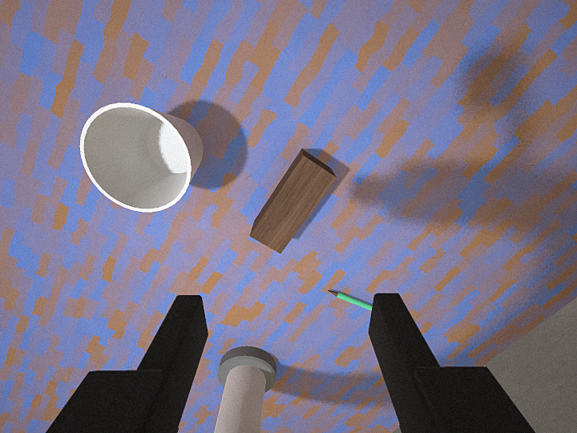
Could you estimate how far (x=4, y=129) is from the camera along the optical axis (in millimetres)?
292

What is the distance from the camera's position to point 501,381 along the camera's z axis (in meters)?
1.665

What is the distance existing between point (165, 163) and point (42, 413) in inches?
21.27

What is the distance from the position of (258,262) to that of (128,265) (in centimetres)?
17.3

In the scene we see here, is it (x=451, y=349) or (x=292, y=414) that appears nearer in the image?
(x=451, y=349)

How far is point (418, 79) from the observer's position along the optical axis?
0.270m

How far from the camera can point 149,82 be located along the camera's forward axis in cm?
27.3

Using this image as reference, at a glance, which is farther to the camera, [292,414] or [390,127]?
[292,414]

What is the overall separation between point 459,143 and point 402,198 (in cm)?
8.2

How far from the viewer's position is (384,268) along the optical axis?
356 mm

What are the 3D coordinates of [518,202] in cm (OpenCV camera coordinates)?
(27.1, -1.7, 31.9)

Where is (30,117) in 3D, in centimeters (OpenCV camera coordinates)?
(-27.3, -10.5, 28.7)

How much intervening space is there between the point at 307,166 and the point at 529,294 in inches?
14.41

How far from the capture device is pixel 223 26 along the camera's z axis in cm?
25.3

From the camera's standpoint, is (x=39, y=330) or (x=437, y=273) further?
(x=39, y=330)

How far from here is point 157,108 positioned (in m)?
0.282

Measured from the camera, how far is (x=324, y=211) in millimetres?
326
